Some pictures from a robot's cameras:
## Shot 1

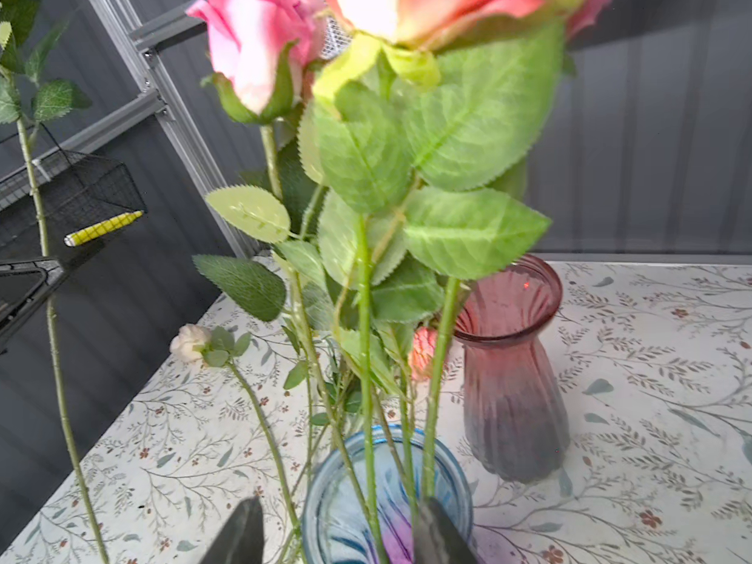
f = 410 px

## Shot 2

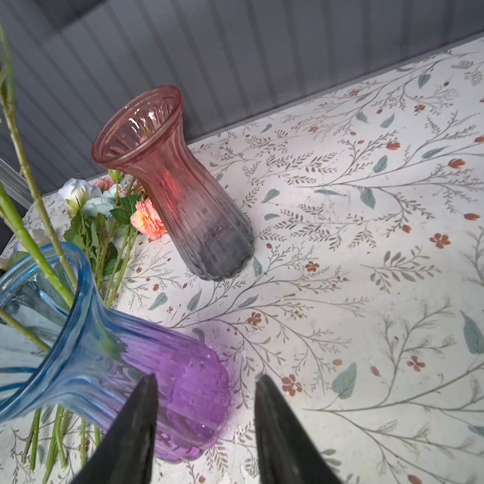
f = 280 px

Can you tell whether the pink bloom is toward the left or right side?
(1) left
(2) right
(1)
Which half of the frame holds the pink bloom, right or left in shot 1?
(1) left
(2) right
(1)
